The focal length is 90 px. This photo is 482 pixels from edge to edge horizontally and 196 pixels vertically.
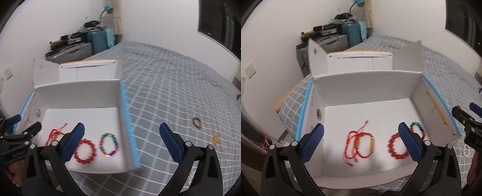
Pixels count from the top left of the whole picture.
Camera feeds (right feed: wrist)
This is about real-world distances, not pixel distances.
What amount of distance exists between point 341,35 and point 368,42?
0.30 metres

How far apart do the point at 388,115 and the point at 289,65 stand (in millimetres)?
848

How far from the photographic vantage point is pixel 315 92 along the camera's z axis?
0.738 ft

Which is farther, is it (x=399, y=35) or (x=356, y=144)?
(x=399, y=35)

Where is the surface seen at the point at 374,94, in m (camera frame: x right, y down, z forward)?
(0.041, -0.014, 0.292)

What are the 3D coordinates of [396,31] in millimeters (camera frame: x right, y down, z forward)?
(452, -865, 889)

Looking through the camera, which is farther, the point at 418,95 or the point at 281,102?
the point at 281,102

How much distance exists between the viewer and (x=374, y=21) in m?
0.90

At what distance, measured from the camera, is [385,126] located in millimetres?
259

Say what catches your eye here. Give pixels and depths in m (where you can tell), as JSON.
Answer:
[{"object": "white open box", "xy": [367, 89], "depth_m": 0.272}, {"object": "wall socket", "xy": [251, 71]}, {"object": "white bead bracelet", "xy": [466, 152]}, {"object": "red bead bracelet", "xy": [396, 149]}, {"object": "multicoloured bead bracelet", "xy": [420, 129]}]

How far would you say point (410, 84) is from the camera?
10.97 inches

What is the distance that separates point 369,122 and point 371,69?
0.943 feet

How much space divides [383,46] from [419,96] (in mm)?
730

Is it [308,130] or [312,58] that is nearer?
[308,130]

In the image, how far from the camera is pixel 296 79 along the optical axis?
2.336 feet

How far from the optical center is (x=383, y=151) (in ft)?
0.69

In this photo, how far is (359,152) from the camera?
0.21 meters

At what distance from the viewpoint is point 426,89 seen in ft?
0.79
